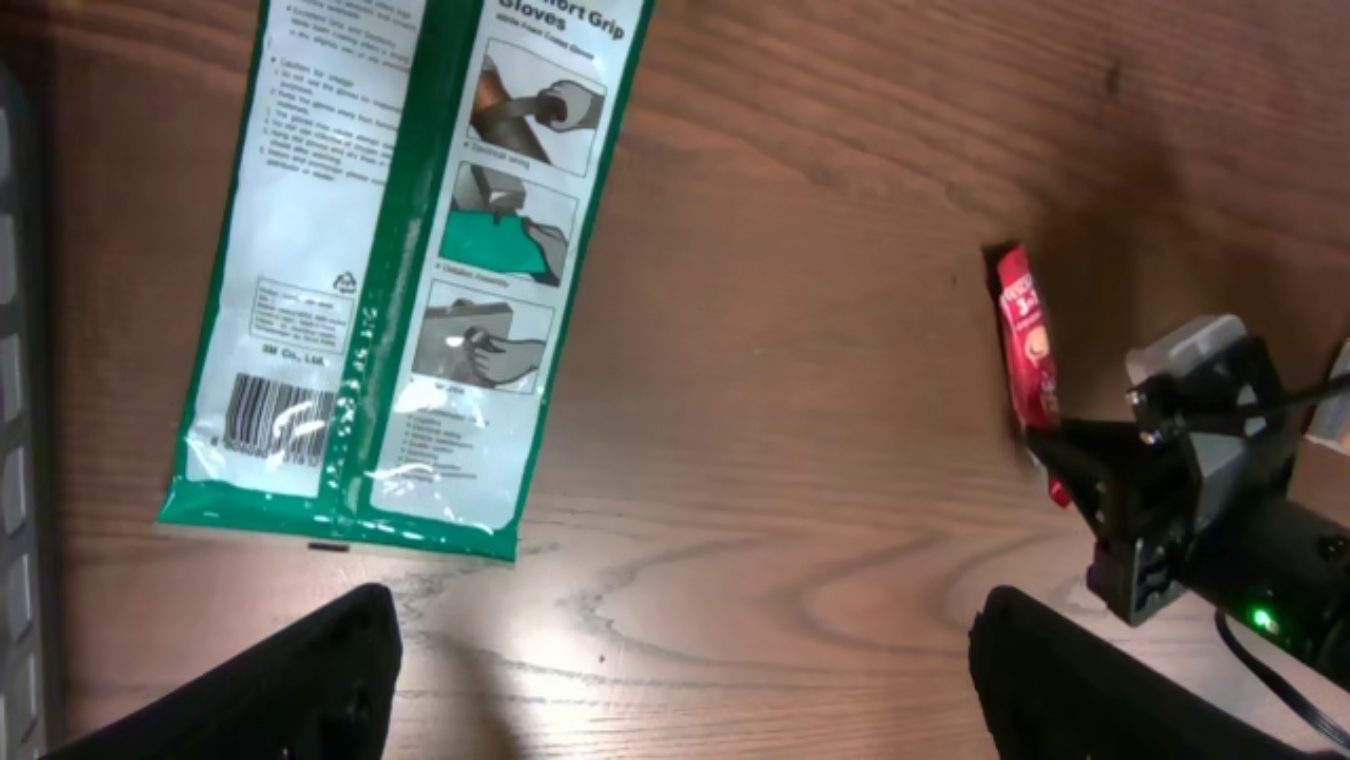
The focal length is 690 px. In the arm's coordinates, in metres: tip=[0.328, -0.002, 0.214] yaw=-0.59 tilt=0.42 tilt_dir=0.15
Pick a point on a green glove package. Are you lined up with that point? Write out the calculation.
Green glove package: at (412, 254)
Where the gripper would land: (522, 375)
Error right in the image: about -0.042 m
Error up in the image: about 0.050 m
Image right, in the arm's axes = (cos(yaw), sin(yaw)) = (cos(-0.59), sin(-0.59)) = (0.831, -0.556)
Image up, in the arm's axes = (-sin(yaw), cos(yaw)) = (0.556, 0.831)
Move = error right * image right + error up * image up = -0.042 * (0.831, -0.556) + 0.050 * (0.556, 0.831) = (-0.007, 0.065) m
New position = tip + move = (0.328, -0.002) + (-0.007, 0.065) = (0.321, 0.063) m
Distance to move = sqrt((-0.007)^2 + 0.065^2) = 0.065 m
Lined up (within 0.02 m)? 0.065 >= 0.02, so no
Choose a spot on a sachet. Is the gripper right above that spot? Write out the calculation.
Sachet: at (1030, 359)
Where the gripper would land: (522, 375)
Error right in the image: about 0.268 m
Error up in the image: about -0.003 m
Image right, in the arm's axes = (cos(yaw), sin(yaw)) = (cos(-0.59), sin(-0.59)) = (0.831, -0.556)
Image up, in the arm's axes = (-sin(yaw), cos(yaw)) = (0.556, 0.831)
Move = error right * image right + error up * image up = 0.268 * (0.831, -0.556) + (-0.003) * (0.556, 0.831) = (0.221, -0.152) m
New position = tip + move = (0.328, -0.002) + (0.221, -0.152) = (0.549, -0.154) m
Distance to move = sqrt(0.221^2 + (-0.152)^2) = 0.268 m
Lined up (within 0.02 m)? 0.268 >= 0.02, so no
